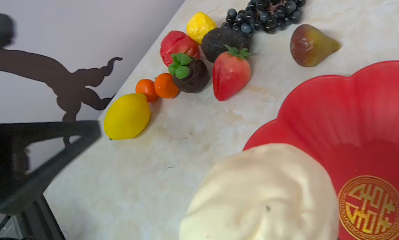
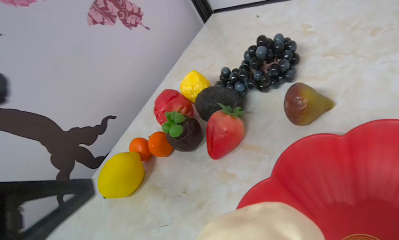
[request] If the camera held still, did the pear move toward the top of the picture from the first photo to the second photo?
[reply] no
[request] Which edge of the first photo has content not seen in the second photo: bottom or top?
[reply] bottom
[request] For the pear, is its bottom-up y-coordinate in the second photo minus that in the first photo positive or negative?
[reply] negative
